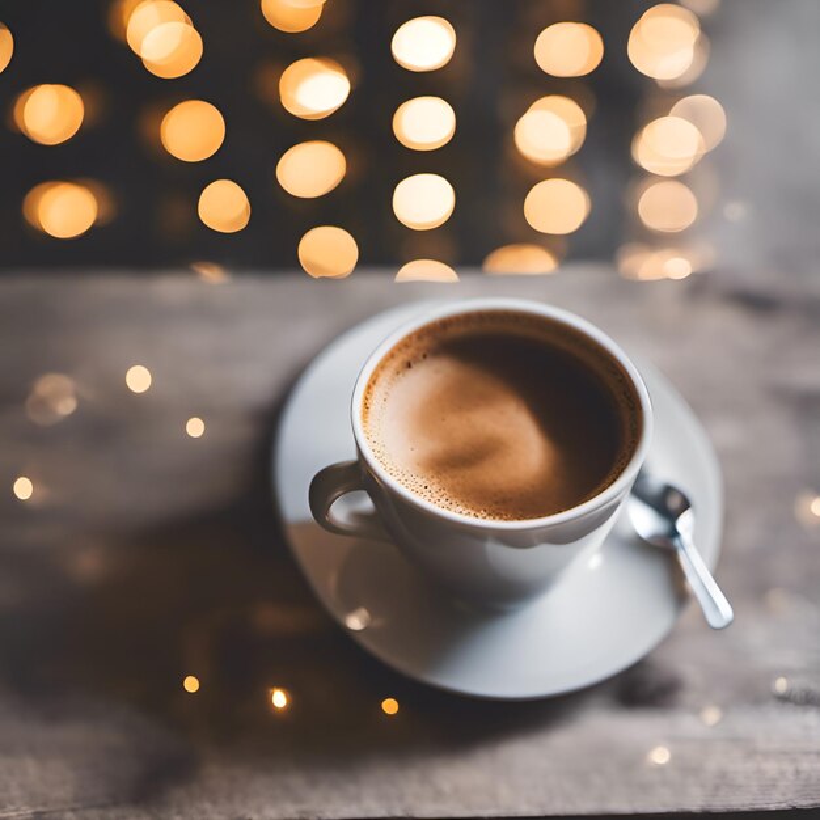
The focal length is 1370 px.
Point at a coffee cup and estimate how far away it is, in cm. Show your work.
Location: (490, 446)
Opposite edges: (328, 529), (634, 367)
Span in pixels = sqrt((634 - 328)^2 + (529 - 367)^2) = 346 px
Physical span ≈ 10.9 cm
Depth = focal length * physical span / span in pixels = 1370 * 10.9 / 346 = 43.2 cm
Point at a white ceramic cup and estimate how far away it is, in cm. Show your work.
Location: (459, 535)
Opposite edges: (315, 516), (637, 472)
Span in pixels = sqrt((637 - 315)^2 + (516 - 472)^2) = 325 px
Physical span ≈ 9.6 cm
Depth = focal length * physical span / span in pixels = 1370 * 9.6 / 325 = 40.5 cm
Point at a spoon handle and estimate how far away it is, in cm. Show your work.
Location: (704, 584)
Opposite edges: (679, 535), (725, 626)
Span in pixels = sqrt((725 - 679)^2 + (626 - 535)^2) = 102 px
Physical span ≈ 3.2 cm
Depth = focal length * physical span / span in pixels = 1370 * 3.2 / 102 = 43.0 cm
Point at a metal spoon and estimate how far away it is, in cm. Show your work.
Location: (676, 535)
Opposite edges: (638, 474), (727, 625)
Span in pixels = sqrt((727 - 638)^2 + (625 - 474)^2) = 175 px
Physical span ≈ 5.6 cm
Depth = focal length * physical span / span in pixels = 1370 * 5.6 / 175 = 43.8 cm
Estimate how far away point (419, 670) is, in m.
0.411
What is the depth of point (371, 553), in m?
0.436
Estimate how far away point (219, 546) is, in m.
0.450
